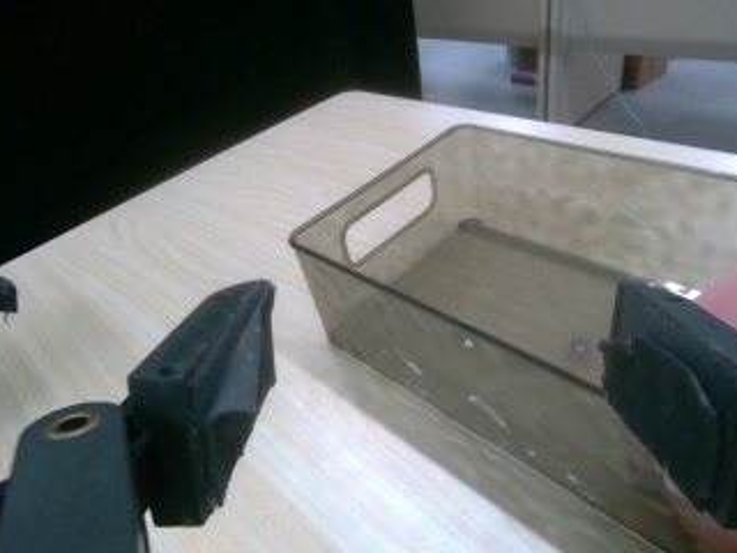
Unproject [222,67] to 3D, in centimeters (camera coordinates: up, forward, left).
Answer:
(47.5, 115.4, 33.1)

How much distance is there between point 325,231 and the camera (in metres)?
0.279

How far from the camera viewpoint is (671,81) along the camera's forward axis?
6.794ft

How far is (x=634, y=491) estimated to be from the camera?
174 millimetres

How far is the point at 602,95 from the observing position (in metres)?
1.901

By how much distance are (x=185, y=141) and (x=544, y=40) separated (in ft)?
3.875

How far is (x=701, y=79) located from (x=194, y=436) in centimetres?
259.0

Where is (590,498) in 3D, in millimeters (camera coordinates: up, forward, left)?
(-91, 199, -91)

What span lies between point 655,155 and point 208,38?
0.998 metres

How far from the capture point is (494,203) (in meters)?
0.353

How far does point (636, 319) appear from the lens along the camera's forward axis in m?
0.088

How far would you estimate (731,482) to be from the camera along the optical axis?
66 millimetres

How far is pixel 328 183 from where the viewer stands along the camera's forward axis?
47.3 centimetres

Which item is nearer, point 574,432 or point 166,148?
point 574,432

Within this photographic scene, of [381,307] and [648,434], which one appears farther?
[381,307]

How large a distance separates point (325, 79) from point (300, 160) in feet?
3.343

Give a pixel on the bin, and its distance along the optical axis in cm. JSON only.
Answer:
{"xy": [505, 286], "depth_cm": 31.6}
